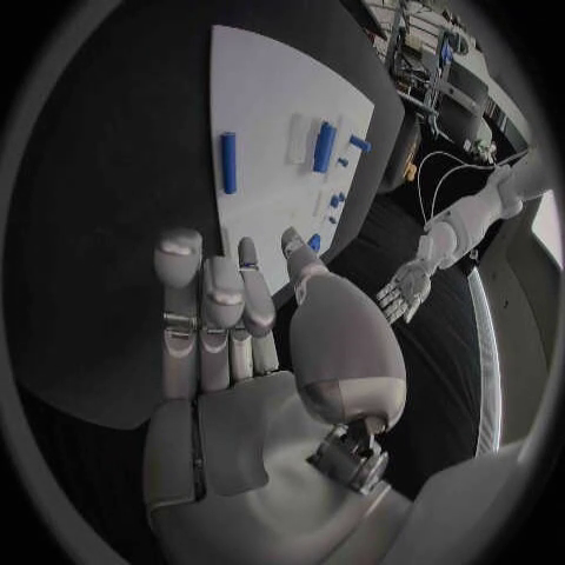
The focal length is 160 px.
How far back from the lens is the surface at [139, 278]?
13.6 centimetres, roughly.
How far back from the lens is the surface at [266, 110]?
13.1 centimetres, roughly.
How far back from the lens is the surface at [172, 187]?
12.0 centimetres, roughly.
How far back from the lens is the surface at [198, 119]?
10.1 centimetres, roughly.
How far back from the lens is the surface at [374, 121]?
28.9 centimetres, roughly.
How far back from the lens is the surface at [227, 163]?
12.7 centimetres, roughly.
